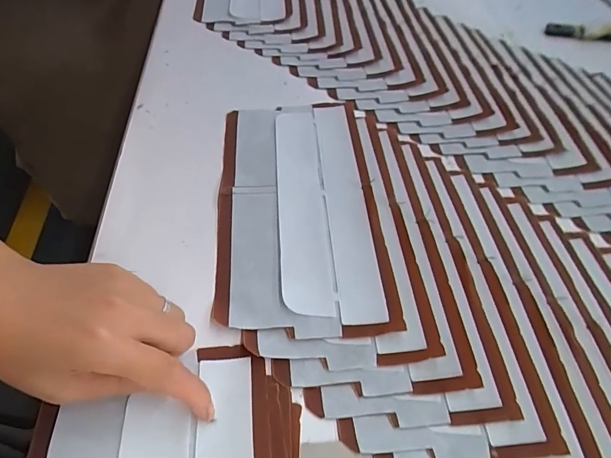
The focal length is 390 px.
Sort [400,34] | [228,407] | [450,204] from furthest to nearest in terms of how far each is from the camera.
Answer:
[400,34] > [450,204] > [228,407]

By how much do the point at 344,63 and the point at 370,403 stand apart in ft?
1.15

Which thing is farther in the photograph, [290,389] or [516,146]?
[516,146]

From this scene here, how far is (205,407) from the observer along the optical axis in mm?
215

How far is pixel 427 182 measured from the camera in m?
0.34

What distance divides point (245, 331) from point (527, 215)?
0.25m

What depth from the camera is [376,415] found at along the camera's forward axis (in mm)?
232

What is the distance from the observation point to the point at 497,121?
37.9cm

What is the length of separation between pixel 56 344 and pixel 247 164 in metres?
0.20

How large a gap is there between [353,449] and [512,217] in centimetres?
22.1

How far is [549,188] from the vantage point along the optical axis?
1.138ft

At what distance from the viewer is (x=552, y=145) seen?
0.37 metres

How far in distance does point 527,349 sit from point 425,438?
8.8 centimetres

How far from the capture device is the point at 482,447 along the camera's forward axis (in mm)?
222

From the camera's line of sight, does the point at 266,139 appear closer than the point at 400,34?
Yes

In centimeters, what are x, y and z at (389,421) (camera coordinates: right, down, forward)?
(4.9, 11.3, 23.0)

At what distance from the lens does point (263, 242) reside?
300 mm

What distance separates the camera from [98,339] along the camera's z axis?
188mm

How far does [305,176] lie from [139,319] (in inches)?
7.30

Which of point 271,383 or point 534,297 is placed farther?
point 534,297

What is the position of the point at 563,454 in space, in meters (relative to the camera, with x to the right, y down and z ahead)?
(0.142, 0.124, 0.217)

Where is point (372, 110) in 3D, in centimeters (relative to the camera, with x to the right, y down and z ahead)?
(6.9, -12.3, 40.5)

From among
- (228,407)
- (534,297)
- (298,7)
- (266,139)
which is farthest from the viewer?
(298,7)
